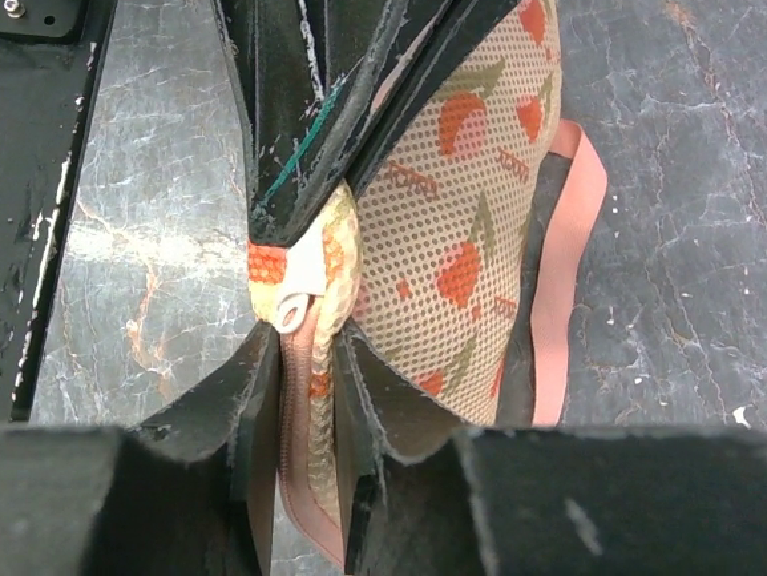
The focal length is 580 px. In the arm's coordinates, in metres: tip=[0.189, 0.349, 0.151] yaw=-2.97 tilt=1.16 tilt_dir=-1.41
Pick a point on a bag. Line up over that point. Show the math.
Bag: pixel (403, 260)
Where the gripper would land: (306, 323)
Offset right in the image ≈ 0.028 m
Offset up in the image ≈ 0.021 m
Image right, in the arm's axes = (cos(yaw), sin(yaw)) = (cos(-2.97), sin(-2.97)) = (-0.985, -0.171)
Image up, in the arm's axes = (-sin(yaw), cos(yaw)) = (0.171, -0.985)
Move = offset right * image right + offset up * image up = 0.028 * (-0.985, -0.171) + 0.021 * (0.171, -0.985) = (-0.024, -0.025) m
Target = tip + move = (0.189, 0.349) + (-0.024, -0.025) = (0.165, 0.324) m
Distance to move = sqrt((-0.024)^2 + (-0.025)^2) = 0.035 m
Lined up to begin with (within 0.02 m)? 0.035 >= 0.02, so no
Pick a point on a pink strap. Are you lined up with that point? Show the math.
Pink strap: pixel (586, 182)
Where the gripper would land: (306, 323)
Offset right in the image ≈ 0.154 m
Offset up in the image ≈ 0.098 m
Image right, in the arm's axes = (cos(yaw), sin(yaw)) = (cos(-2.97), sin(-2.97)) = (-0.985, -0.171)
Image up, in the arm's axes = (-sin(yaw), cos(yaw)) = (0.171, -0.985)
Move = offset right * image right + offset up * image up = 0.154 * (-0.985, -0.171) + 0.098 * (0.171, -0.985) = (-0.135, -0.123) m
Target = tip + move = (0.189, 0.349) + (-0.135, -0.123) = (0.054, 0.226) m
Distance to move = sqrt((-0.135)^2 + (-0.123)^2) = 0.183 m
Lined up (within 0.02 m)? 0.183 >= 0.02, so no
